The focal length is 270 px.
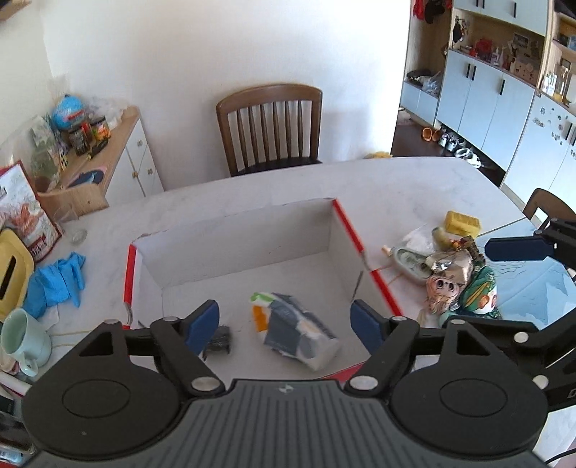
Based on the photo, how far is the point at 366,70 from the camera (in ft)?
3.535

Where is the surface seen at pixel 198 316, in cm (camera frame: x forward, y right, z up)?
(11.9, -4.0, -3.6)

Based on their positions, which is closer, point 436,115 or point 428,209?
point 428,209

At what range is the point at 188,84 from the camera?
3.029 feet

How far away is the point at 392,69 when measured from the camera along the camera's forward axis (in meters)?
1.093

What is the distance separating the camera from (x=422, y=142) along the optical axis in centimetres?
229.0

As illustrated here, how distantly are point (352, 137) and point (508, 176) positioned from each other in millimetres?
1533

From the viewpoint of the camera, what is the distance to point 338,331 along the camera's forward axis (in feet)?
1.100

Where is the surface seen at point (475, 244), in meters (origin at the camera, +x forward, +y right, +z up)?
(0.415, 0.359, -0.009)

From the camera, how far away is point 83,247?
0.452m

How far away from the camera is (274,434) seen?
0.133ft

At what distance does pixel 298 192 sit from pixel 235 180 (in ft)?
0.458

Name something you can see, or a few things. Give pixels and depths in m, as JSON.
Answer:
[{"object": "pale counter", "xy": [396, 184], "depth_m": 0.554}, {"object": "yellow sponge-like block", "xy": [462, 223], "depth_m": 0.428}, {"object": "open box", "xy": [333, 230], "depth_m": 0.378}, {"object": "patterned stuffed toy", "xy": [480, 292], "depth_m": 0.317}, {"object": "small tube", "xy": [387, 251], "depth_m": 0.396}]

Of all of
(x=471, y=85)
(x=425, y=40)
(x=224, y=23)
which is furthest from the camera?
(x=425, y=40)

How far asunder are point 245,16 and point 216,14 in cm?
11.4

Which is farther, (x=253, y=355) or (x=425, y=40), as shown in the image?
(x=425, y=40)

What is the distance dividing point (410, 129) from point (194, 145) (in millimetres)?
2353

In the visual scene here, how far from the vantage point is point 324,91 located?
44.01 inches
